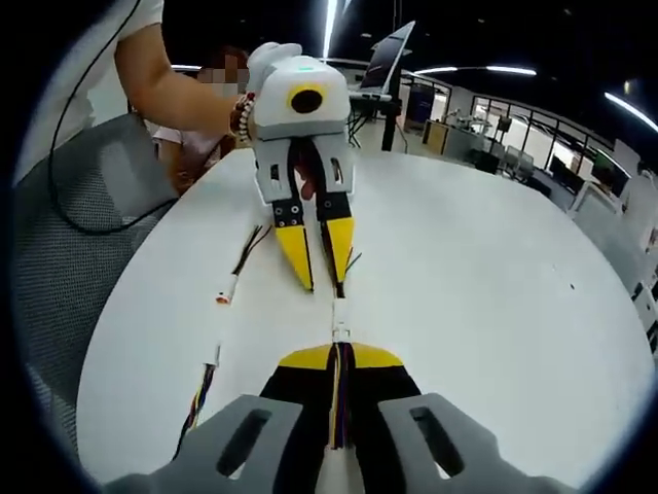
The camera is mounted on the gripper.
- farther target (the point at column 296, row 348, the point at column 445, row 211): The point at column 445, row 211.
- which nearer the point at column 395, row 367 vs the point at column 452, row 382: The point at column 395, row 367.
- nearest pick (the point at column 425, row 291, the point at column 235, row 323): The point at column 235, row 323.
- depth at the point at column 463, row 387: 0.106 m.
